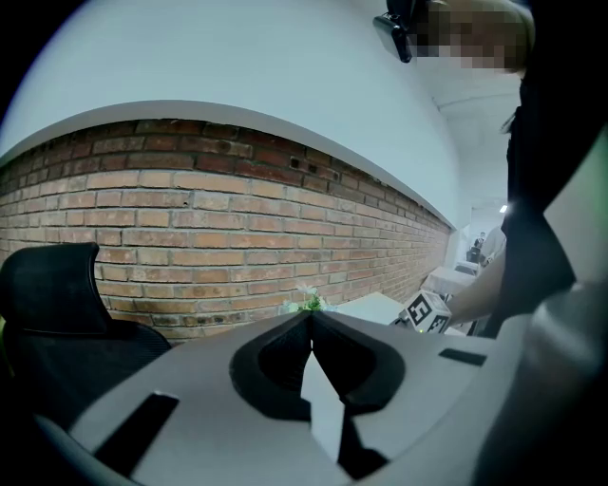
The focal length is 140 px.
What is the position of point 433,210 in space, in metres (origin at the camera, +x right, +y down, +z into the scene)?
(1.152, -0.290, 1.018)

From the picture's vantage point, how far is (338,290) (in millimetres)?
717

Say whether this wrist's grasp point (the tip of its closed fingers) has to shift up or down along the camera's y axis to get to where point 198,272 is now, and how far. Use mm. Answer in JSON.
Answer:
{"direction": "down", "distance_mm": 46}

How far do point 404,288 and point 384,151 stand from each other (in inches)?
47.88

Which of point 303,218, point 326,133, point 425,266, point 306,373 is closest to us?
point 306,373

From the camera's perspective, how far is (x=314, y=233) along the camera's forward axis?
0.58 m

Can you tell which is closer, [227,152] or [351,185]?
[227,152]

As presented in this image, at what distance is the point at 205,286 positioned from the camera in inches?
16.27

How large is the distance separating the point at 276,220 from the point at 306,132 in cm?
30.1

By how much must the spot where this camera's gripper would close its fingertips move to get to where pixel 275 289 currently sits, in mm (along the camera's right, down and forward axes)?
(-123, 134, 432)

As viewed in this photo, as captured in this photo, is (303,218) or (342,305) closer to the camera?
(303,218)

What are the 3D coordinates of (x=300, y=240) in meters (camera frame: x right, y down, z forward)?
(-0.018, -0.007, 0.559)

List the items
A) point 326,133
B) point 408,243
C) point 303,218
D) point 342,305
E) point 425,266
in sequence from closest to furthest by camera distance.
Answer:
point 326,133
point 303,218
point 342,305
point 408,243
point 425,266

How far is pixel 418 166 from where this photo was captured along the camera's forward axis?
2.298 ft

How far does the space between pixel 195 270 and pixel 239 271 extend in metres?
0.15

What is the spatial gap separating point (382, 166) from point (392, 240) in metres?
0.56

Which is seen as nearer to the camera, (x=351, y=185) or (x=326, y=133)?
(x=326, y=133)

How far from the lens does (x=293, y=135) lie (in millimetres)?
382

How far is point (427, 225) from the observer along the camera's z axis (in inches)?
47.89

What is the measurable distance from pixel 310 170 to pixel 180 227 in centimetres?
49.1

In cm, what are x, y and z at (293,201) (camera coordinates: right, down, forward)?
(-4.5, -15.1, 51.6)

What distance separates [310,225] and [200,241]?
0.39 metres

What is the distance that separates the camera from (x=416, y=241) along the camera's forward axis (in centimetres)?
112.7

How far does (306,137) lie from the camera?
38.6 cm

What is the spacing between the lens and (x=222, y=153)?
1.218 ft

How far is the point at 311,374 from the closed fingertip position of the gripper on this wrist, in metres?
0.39

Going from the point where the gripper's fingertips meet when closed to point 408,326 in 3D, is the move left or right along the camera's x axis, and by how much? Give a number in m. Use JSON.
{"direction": "right", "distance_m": 0.227}
